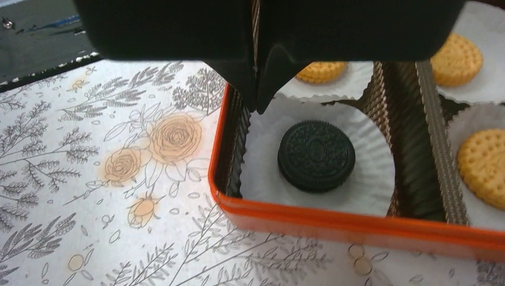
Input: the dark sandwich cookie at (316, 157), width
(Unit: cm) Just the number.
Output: 4.6
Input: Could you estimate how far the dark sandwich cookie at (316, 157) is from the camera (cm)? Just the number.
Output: 15.8
